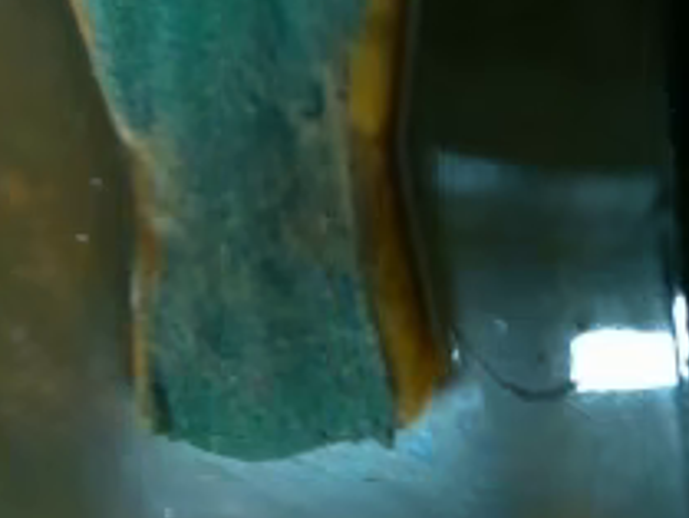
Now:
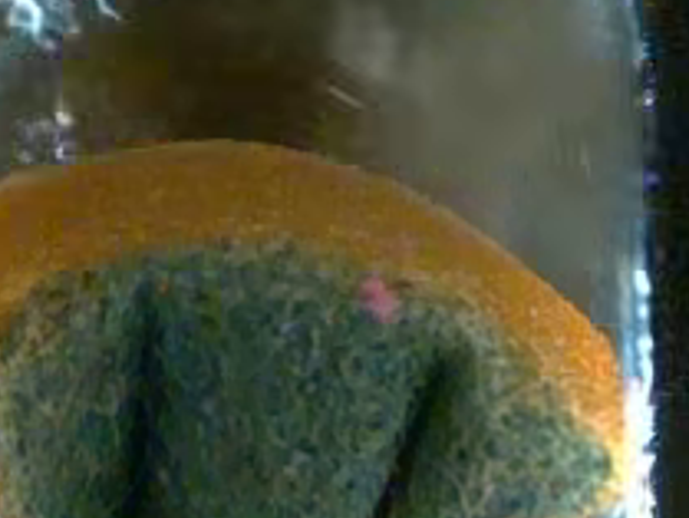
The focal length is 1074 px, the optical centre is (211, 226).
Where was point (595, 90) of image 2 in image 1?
out of view
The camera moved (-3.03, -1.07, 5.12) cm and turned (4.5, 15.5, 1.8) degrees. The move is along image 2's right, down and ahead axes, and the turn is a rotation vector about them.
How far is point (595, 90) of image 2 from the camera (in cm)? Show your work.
In image 1: out of view, so can't triangulate
Depth by eye: about 12.8 cm
